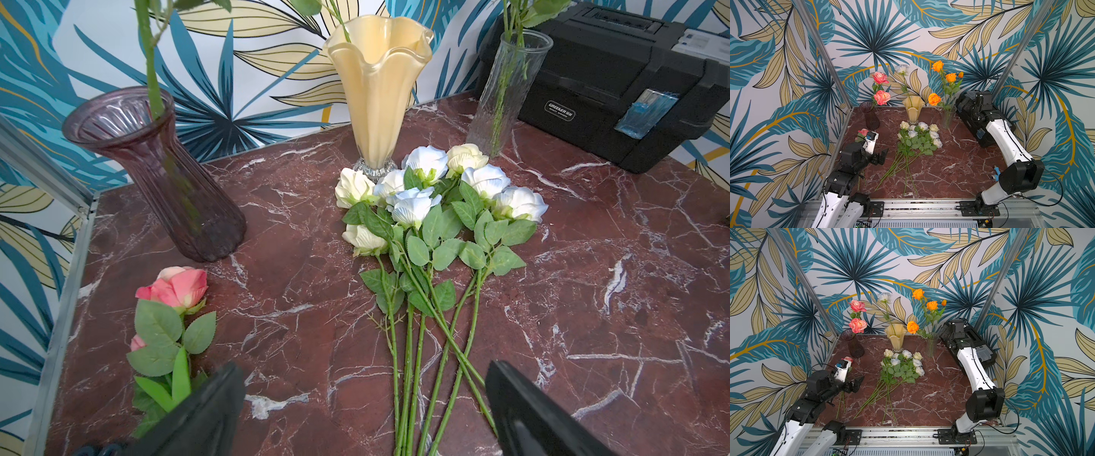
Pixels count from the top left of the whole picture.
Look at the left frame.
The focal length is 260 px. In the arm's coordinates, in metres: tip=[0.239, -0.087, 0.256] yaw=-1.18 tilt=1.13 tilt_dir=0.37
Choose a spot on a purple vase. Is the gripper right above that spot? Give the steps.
Purple vase: at (158, 170)
Where the gripper would land: (358, 419)
Gap right in the picture ≈ -0.223 m
Gap up in the picture ≈ 0.203 m
Picture right, in the arm's axes = (cos(yaw), sin(yaw)) = (cos(-1.18), sin(-1.18)) = (0.381, -0.925)
Picture up, in the arm's axes = (-sin(yaw), cos(yaw)) = (0.925, 0.381)
Move = gap right · picture right + gap up · picture up = -0.223 · (0.381, -0.925) + 0.203 · (0.925, 0.381) = (0.103, 0.284) m
Target = tip + move = (0.239, -0.087) + (0.103, 0.284) = (0.342, 0.197) m
Distance to move = √(0.103² + 0.284²) = 0.302 m
Lined up (within 0.02 m)? 0.302 ≥ 0.02, so no
